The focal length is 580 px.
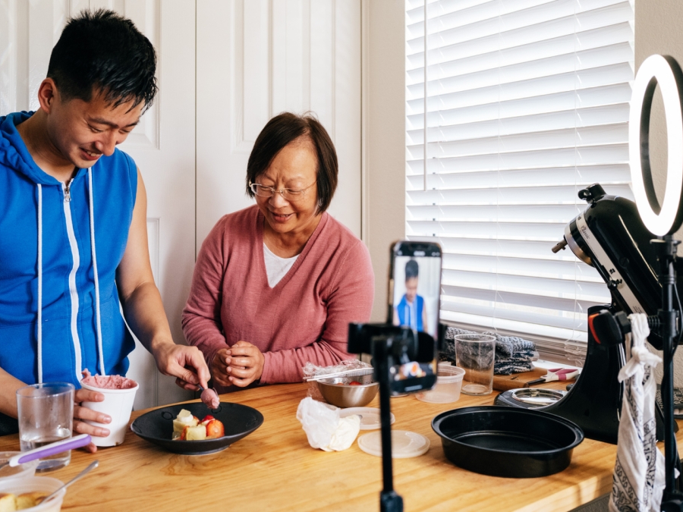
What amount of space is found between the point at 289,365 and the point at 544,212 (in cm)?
102

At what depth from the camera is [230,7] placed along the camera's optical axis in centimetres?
223

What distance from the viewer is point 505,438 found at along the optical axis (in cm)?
125

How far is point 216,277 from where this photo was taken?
6.52ft

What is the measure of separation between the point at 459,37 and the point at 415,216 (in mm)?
736

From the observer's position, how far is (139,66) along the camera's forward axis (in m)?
1.31

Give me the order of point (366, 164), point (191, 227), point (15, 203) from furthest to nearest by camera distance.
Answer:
1. point (366, 164)
2. point (191, 227)
3. point (15, 203)

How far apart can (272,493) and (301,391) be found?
0.63 m

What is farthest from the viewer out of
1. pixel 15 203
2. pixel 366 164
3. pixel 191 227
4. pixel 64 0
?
pixel 366 164

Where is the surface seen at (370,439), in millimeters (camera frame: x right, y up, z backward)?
(61, -389, -1229)

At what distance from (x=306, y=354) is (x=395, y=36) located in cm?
152

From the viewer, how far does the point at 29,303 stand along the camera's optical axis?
143 cm

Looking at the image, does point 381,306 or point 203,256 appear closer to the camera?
point 203,256

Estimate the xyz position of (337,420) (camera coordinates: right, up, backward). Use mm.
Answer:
(-9, -340, -1196)

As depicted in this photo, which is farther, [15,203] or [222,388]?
[222,388]

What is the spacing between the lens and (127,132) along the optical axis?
4.62 ft

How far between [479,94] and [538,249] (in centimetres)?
64

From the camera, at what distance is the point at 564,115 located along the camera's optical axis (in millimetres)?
1980

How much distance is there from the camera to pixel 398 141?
257cm

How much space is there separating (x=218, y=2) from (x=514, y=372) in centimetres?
170

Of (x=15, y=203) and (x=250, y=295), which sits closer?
(x=15, y=203)

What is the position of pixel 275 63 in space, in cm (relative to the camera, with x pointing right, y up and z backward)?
(-27, 79, -238)

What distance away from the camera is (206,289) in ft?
6.53
